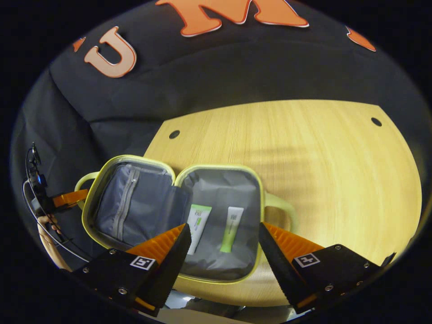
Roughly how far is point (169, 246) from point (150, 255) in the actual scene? 20mm
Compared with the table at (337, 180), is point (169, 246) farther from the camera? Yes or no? No
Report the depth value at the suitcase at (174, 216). 319mm
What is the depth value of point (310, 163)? 344mm
